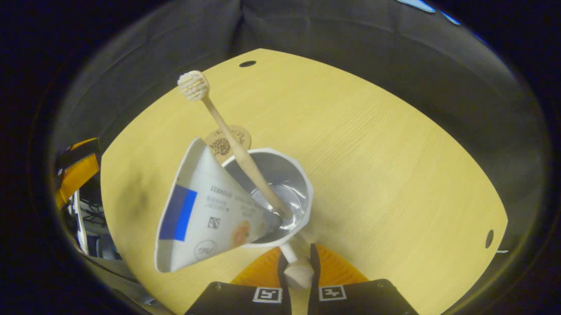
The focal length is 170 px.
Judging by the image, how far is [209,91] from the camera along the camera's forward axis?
1.262 feet

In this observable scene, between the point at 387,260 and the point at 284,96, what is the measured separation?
0.38m

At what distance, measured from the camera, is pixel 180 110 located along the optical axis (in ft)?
1.20

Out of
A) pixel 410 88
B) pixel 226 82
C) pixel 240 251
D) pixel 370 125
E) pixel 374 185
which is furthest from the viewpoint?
pixel 226 82

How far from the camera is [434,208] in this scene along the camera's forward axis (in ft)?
0.53

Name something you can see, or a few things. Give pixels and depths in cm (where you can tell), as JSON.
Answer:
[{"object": "coaster", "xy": [221, 144], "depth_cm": 27.3}, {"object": "cup", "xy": [289, 174]}]

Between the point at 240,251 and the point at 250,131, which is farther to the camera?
the point at 250,131

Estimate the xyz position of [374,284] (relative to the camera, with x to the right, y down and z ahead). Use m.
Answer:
(0.049, 0.078, 0.052)

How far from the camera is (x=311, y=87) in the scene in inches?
13.14

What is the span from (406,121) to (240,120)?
0.33 m

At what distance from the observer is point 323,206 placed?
19.7cm

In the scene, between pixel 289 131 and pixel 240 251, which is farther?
pixel 289 131

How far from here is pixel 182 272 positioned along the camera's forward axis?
0.16m

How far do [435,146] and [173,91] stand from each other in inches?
30.72

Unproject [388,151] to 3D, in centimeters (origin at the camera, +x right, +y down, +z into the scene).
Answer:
(17.6, -1.5, 22.7)

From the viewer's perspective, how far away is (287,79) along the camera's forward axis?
14.27 inches

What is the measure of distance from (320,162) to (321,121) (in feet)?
0.30

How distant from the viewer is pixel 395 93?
13.32 inches
